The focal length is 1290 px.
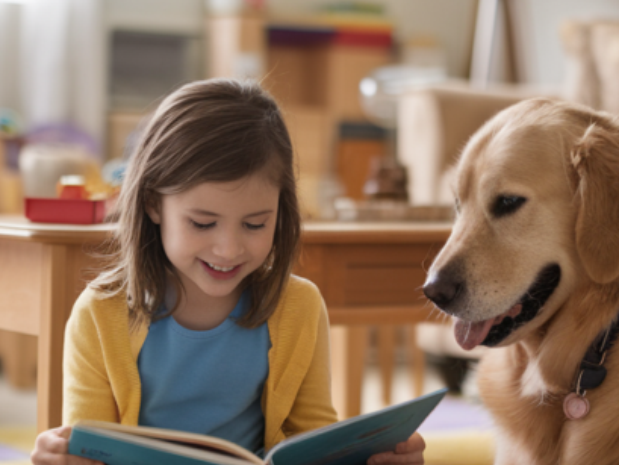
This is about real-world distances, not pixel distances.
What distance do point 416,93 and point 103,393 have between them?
94.1 inches

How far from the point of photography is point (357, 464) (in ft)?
4.88

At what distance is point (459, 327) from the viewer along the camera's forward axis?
1.66 metres

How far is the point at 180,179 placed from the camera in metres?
1.47

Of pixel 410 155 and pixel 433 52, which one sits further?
pixel 433 52

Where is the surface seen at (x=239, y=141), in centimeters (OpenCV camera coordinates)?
(-8, -10, 147)

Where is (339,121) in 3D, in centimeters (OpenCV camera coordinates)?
(12, -45, 522)

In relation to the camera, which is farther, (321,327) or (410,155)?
(410,155)

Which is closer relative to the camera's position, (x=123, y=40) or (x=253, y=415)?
(x=253, y=415)

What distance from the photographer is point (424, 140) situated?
370 cm

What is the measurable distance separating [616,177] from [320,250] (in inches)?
27.1

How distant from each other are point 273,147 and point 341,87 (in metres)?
3.72

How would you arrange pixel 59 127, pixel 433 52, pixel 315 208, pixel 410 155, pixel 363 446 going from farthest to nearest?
pixel 433 52 > pixel 59 127 > pixel 410 155 > pixel 315 208 > pixel 363 446

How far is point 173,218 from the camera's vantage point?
1490 millimetres

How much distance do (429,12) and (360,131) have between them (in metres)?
0.85

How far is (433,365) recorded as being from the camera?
13.0 feet

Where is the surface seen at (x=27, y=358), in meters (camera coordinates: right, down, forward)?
(-0.80, 0.36, 3.68)

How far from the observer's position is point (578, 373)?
169 centimetres

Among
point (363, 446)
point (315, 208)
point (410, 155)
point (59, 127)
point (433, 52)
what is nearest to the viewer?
point (363, 446)

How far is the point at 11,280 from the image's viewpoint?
200 centimetres

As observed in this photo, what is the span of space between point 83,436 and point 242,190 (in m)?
0.34

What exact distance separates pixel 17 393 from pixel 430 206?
1.56 metres

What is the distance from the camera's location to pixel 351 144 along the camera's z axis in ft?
17.1
